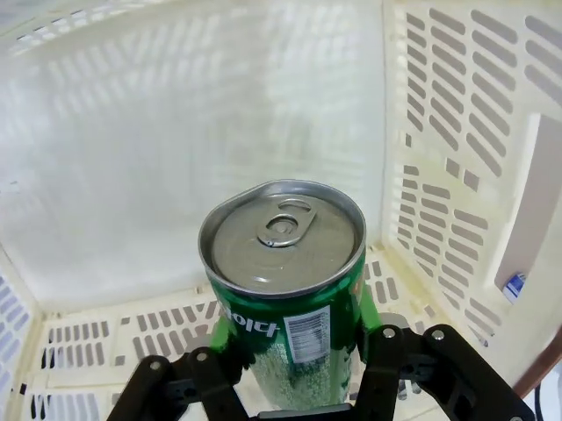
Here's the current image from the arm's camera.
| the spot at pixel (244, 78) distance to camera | 20.0 cm. |
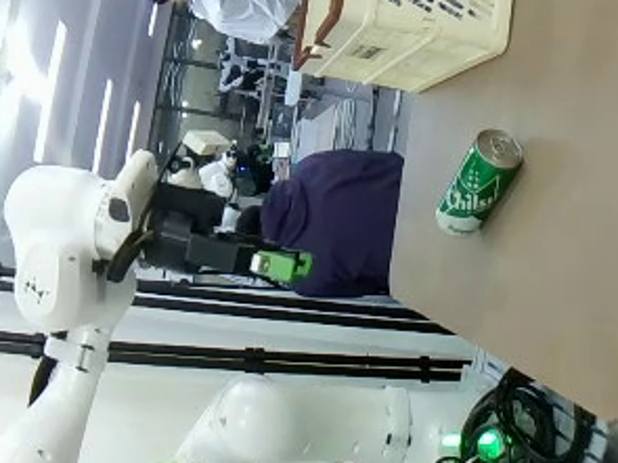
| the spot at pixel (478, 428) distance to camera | 97.1 cm. |
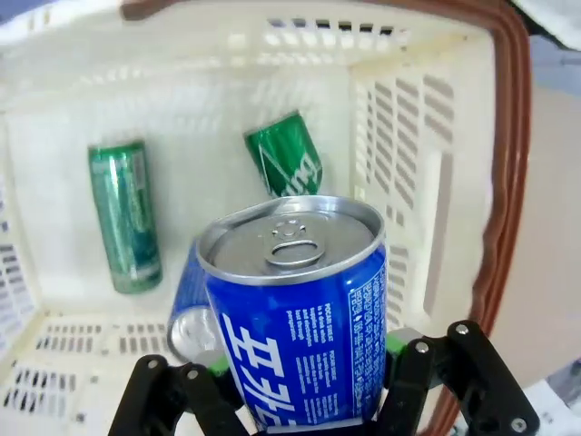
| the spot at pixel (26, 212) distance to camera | 27.2 cm. |
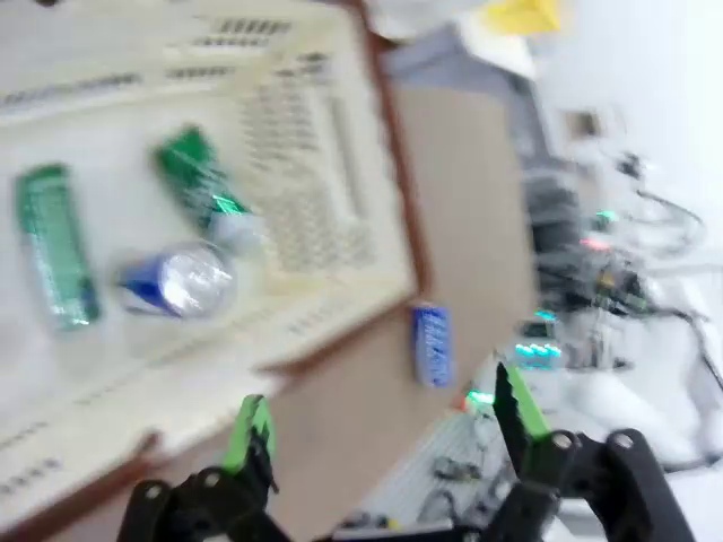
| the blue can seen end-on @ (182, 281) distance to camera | 26.3 cm. |
